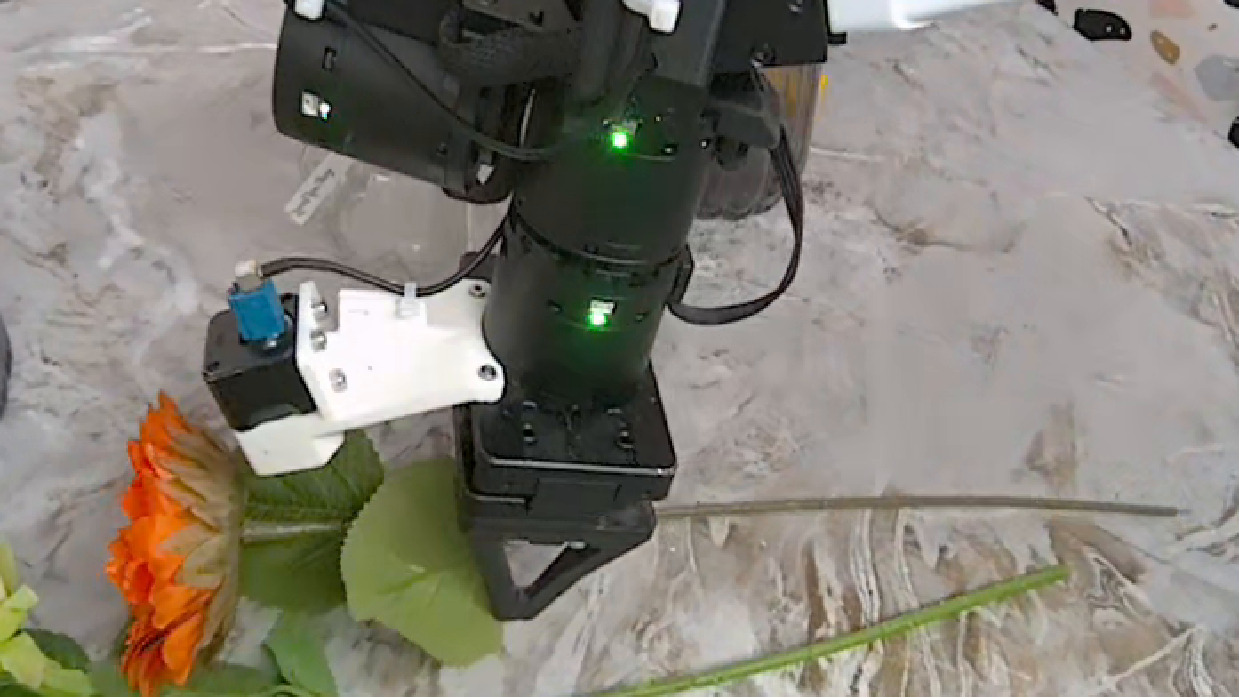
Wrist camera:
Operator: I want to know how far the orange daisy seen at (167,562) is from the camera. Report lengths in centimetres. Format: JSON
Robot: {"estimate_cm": 35.7}
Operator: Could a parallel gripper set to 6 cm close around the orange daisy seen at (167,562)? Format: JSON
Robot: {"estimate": true}
